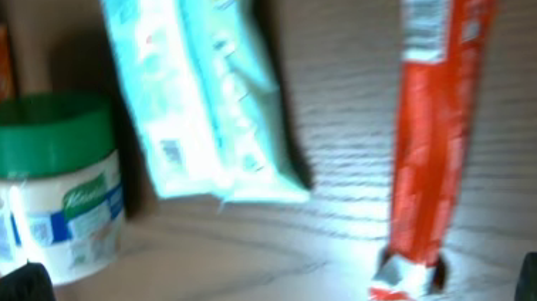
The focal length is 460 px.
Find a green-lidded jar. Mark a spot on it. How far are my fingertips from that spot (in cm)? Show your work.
Where the fingertips would meet: pixel (274, 299), depth: about 9.5 cm
Green-lidded jar: pixel (41, 144), depth: about 19.9 cm
Forward = object depth - fingertip depth = 19.9 - 9.5 = 10.4 cm
Right of the fingertips: about -10.1 cm
Down from the fingertips: about -2.9 cm
Straight-line distance = sqrt(forward^2 + right^2 + down^2) = sqrt(10.4^2 + (-10.1)^2 + (-2.9)^2) = 14.8 cm
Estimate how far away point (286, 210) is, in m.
0.229
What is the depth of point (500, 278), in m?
0.198
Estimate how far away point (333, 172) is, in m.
0.213
